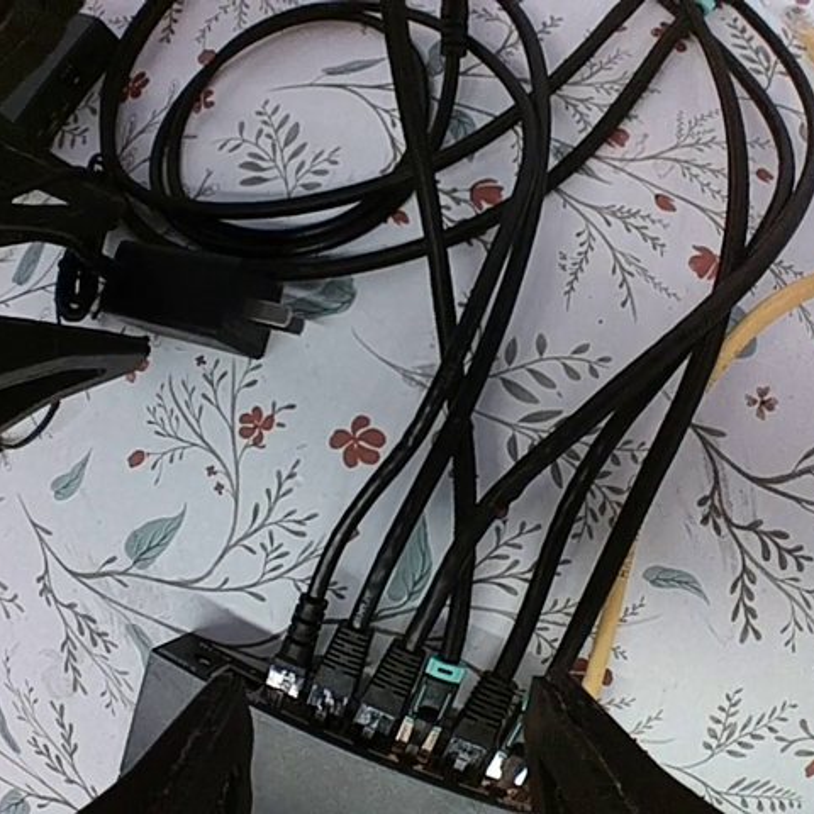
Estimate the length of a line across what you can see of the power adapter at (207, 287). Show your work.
Physical size: about 2.8 cm
Opposite edges: (194, 341), (215, 255)
Size in pixels = sqrt((215 - 194)^2 + (341 - 255)^2) = 89 px
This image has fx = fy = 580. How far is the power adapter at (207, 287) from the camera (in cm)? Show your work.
Distance = focal length * physical size / size in pixels = 580 * 2.8 / 89 = 18.2 cm
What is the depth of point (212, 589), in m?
0.187
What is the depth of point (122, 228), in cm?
21.3
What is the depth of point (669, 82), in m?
0.177
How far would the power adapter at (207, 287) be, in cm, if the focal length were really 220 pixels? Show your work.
Distance = focal length * physical size / size in pixels = 220 * 2.8 / 89 = 6.9 cm
